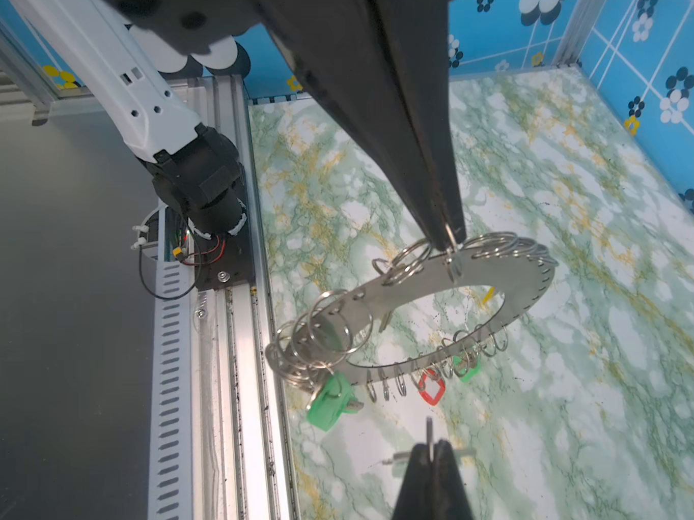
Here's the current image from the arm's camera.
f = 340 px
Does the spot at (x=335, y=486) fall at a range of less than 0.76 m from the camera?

yes

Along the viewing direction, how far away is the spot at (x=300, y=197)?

approx. 0.564 m

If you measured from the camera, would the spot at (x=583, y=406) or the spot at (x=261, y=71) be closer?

the spot at (x=583, y=406)

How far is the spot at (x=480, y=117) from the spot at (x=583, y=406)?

approx. 0.505 m

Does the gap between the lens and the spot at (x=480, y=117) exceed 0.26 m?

yes

